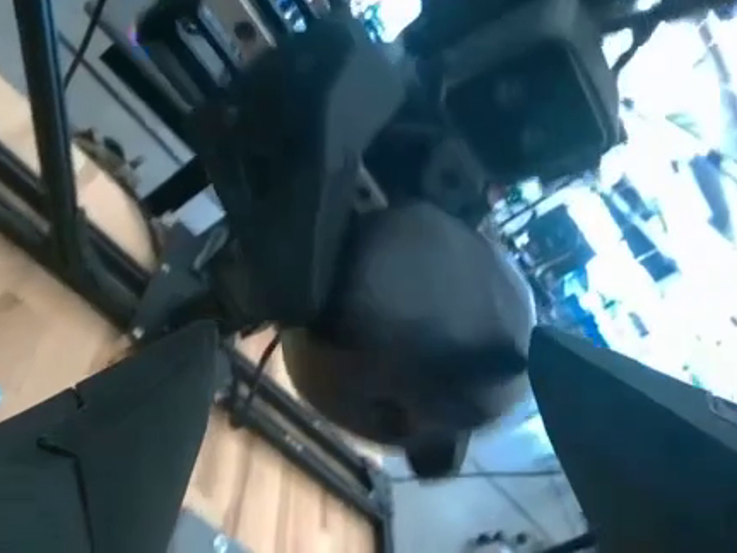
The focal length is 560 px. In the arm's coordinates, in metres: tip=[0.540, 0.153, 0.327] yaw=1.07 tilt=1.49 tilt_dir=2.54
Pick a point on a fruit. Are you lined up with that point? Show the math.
Fruit: pixel (423, 339)
Spot straight below the gripper: below the picture
Error right in the picture ≈ 0.009 m
Error up in the picture ≈ 0.006 m
Picture right, in the arm's axes = (cos(yaw), sin(yaw)) = (cos(1.07), sin(1.07)) = (0.480, 0.877)
Picture up, in the arm's axes = (-sin(yaw), cos(yaw)) = (-0.877, 0.480)
Move = error right * picture right + error up * picture up = 0.009 * (0.480, 0.877) + 0.006 * (-0.877, 0.480) = (-0.001, 0.011) m
Target = tip + move = (0.540, 0.153) + (-0.001, 0.011) = (0.539, 0.164) m
Length of the move = sqrt((-0.001)^2 + 0.011^2) = 0.011 m
Lined up (within 0.02 m)? 0.011 < 0.02, so yes
